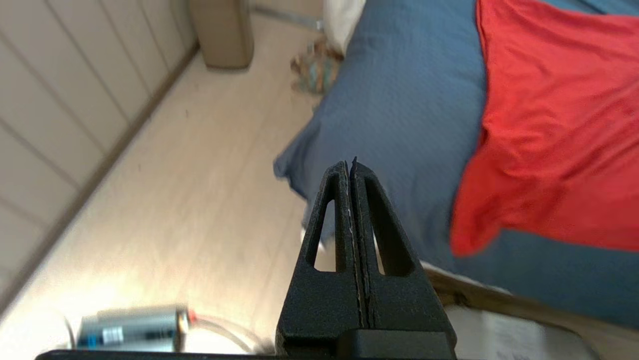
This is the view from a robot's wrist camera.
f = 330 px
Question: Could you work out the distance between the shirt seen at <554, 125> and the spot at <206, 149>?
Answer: 102.0 centimeters.

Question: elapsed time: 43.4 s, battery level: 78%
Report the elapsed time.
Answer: The elapsed time is 43.4 seconds.

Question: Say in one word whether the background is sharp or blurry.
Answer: Blurry

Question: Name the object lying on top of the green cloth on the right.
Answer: The cloth there is blue, with a red cloth on it.

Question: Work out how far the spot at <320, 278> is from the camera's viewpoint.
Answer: 8.3 centimeters.

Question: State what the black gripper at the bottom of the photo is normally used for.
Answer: It is normally used for grasping and holding objects.

